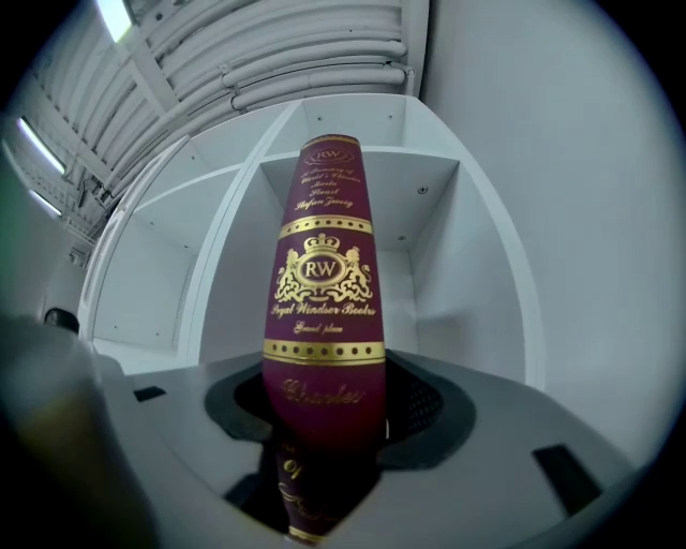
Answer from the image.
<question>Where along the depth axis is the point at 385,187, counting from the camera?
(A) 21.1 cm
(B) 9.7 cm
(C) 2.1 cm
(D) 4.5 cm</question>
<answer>(A) 21.1 cm</answer>
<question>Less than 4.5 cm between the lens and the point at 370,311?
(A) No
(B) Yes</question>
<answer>(A) No</answer>
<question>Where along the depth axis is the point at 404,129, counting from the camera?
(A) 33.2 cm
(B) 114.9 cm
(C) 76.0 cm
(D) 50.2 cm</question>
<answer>(A) 33.2 cm</answer>
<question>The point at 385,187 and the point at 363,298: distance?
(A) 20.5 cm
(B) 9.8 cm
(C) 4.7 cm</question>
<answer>(A) 20.5 cm</answer>
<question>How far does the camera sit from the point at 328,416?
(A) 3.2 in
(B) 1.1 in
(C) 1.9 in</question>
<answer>(C) 1.9 in</answer>
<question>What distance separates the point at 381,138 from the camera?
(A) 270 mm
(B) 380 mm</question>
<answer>(B) 380 mm</answer>
